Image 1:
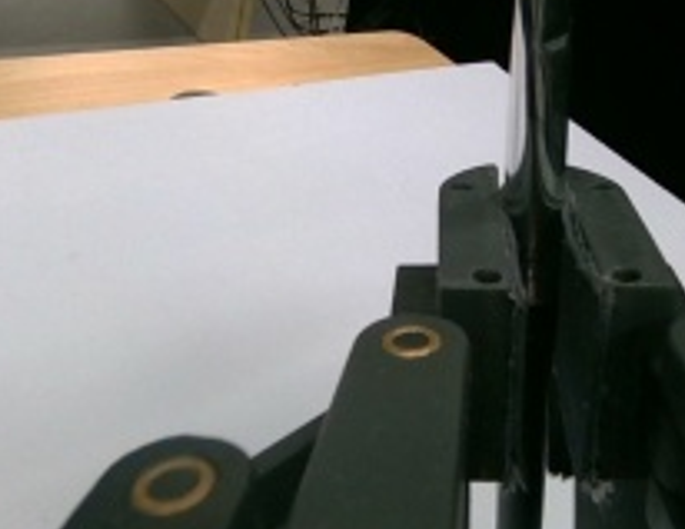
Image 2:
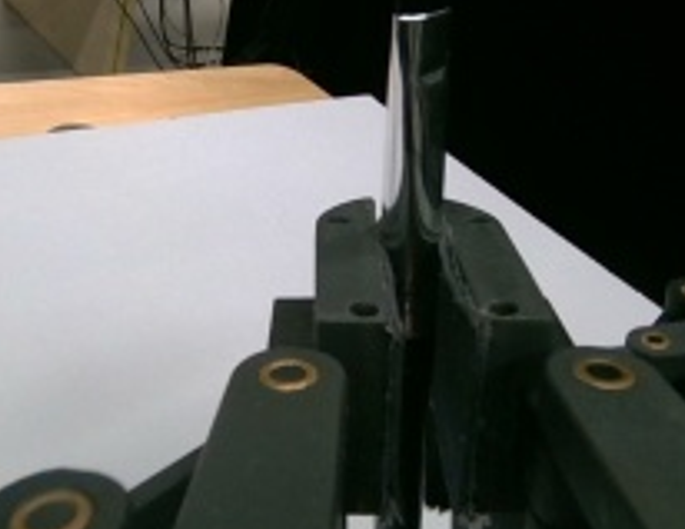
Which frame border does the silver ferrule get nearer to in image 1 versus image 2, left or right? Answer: right
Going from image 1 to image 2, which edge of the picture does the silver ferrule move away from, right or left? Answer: right
